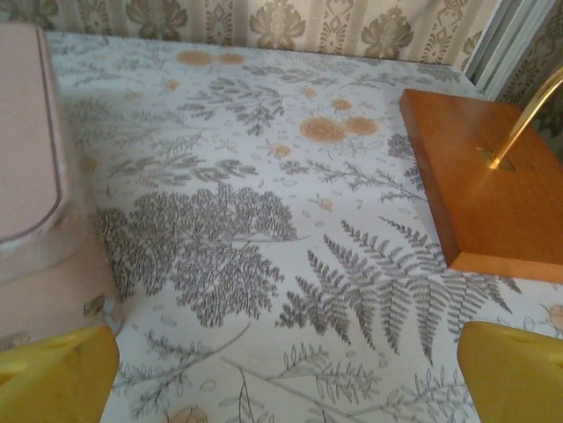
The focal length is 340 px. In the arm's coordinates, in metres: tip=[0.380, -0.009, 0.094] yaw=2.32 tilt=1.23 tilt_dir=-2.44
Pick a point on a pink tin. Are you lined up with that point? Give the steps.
Pink tin: at (26, 132)
Spot straight below the gripper: (266, 422)
Error right in the picture ≈ -0.103 m
Error up in the picture ≈ 0.078 m
Picture right, in the arm's axes = (cos(yaw), sin(yaw)) = (cos(2.32), sin(2.32)) = (-0.681, 0.732)
Picture up, in the arm's axes = (-sin(yaw), cos(yaw)) = (-0.732, -0.681)
Move = error right × picture right + error up × picture up = -0.103 × (-0.681, 0.732) + 0.078 × (-0.732, -0.681) = (0.013, -0.129) m
New position = tip + move = (0.380, -0.009) + (0.013, -0.129) = (0.393, -0.138) m
Distance to move = √(0.013² + (-0.129)²) = 0.130 m
Lined up (within 0.02 m)? 0.130 ≥ 0.02, so no
